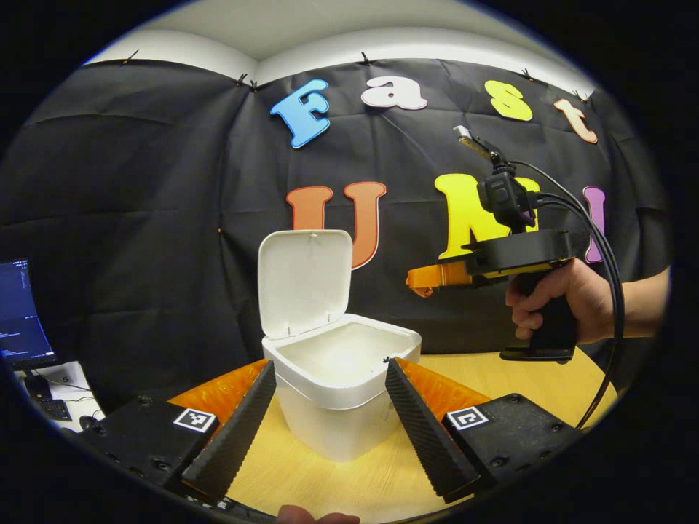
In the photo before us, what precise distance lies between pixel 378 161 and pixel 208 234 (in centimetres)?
61.5

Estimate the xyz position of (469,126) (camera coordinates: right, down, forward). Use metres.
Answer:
(0.395, -0.498, 0.557)

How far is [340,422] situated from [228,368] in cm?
71.9

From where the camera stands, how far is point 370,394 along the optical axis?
22.4 centimetres

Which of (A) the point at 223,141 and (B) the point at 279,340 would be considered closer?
(B) the point at 279,340

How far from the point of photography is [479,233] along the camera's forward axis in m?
0.568

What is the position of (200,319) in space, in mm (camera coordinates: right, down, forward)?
(-507, 224, 655)

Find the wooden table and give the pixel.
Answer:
[526,378]

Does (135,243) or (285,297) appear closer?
(285,297)

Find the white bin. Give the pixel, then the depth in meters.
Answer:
(336, 414), 0.218 meters

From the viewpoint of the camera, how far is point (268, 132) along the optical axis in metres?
0.699

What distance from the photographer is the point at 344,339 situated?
1.425 feet

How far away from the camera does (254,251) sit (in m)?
0.717

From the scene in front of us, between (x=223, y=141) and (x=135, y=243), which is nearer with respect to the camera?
(x=135, y=243)

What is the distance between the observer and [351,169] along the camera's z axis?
658mm

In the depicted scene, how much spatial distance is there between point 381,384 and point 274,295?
0.203 meters

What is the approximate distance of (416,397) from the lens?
0.299 ft

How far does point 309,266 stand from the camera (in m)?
0.367

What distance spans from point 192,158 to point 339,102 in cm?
56.4

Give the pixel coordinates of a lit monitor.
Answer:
[11,313]
